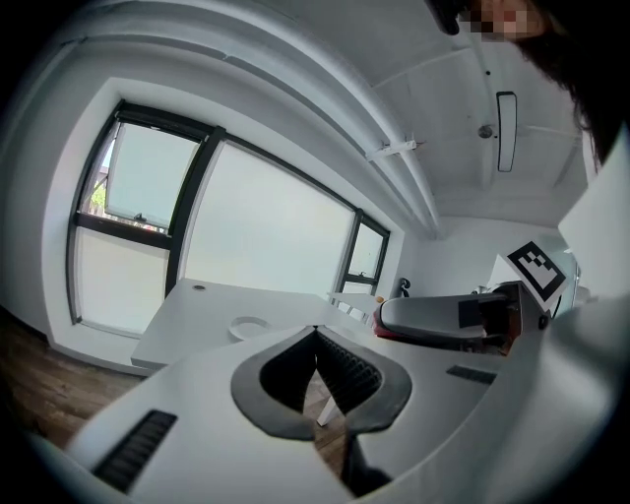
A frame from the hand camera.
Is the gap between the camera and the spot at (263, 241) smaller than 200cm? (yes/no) Yes.
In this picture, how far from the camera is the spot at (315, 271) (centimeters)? 158.4cm from the camera.
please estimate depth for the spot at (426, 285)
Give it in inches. I'd estimate 94.5in.
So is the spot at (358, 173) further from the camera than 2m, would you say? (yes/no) No.
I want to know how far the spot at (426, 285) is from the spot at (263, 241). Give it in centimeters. Roughly 291.6cm.
